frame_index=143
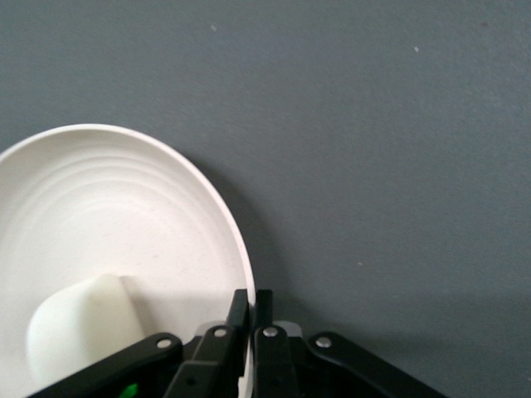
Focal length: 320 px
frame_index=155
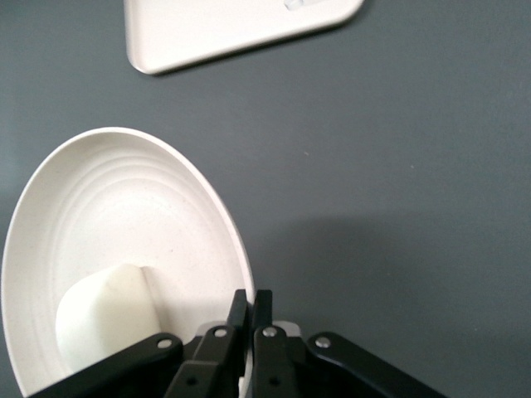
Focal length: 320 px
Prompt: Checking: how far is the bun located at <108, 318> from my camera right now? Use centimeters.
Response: about 18.1 cm

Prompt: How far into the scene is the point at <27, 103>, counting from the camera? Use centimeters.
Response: about 50.4 cm

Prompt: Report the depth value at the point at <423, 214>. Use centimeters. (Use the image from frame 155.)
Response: about 31.0 cm

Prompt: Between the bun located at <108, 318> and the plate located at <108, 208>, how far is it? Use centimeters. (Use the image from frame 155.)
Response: about 7.3 cm

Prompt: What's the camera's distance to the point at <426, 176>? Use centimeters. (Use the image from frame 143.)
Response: about 15.8 cm

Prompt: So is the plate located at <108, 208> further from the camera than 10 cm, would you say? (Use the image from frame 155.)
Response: yes

